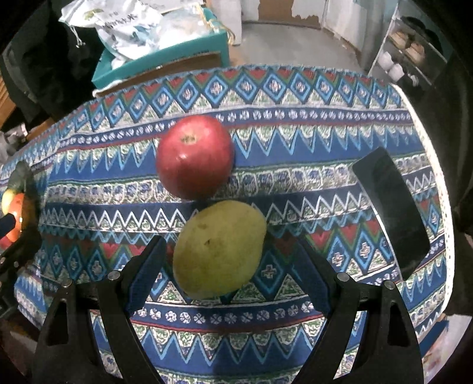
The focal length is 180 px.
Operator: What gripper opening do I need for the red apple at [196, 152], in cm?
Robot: Roughly 6.4 cm.
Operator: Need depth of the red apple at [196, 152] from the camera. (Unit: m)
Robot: I'd estimate 0.131 m.
